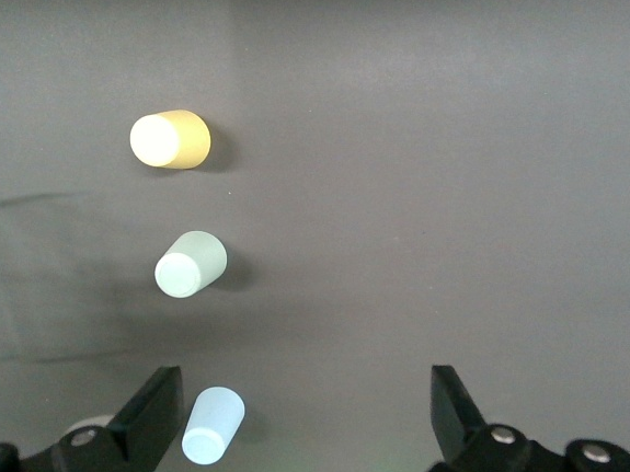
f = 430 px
Q1. Depth reading at pixel x=538, y=170?
(a) 542 millimeters (b) 809 millimeters
A1. a

Q2. What's the distance to pixel x=556, y=25 from the camera position?
(a) 822 millimeters (b) 500 millimeters (c) 1349 millimeters
A2. b

Q3. How far off is pixel x=241, y=206 from whoever took this picture?
(a) 267 millimeters (b) 572 millimeters
A3. b

Q4. Estimate the distance that separates pixel x=556, y=25 and pixel x=538, y=170.
(a) 175 millimeters (b) 95 millimeters
A4. a

Q5. Is it more than 400 millimeters from the camera to pixel x=18, y=298?
(a) Yes (b) No
A5. a

Q6. Depth to pixel x=376, y=218, please.
(a) 1117 millimeters (b) 2200 millimeters (c) 4334 millimeters (d) 567 millimeters
A6. d

Q7. distance pixel x=241, y=206 and pixel x=18, y=298
(a) 357 millimeters (b) 501 millimeters
A7. a

Q8. I want to know how far pixel x=254, y=357 is from the camera.
(a) 625 millimeters (b) 372 millimeters
A8. a

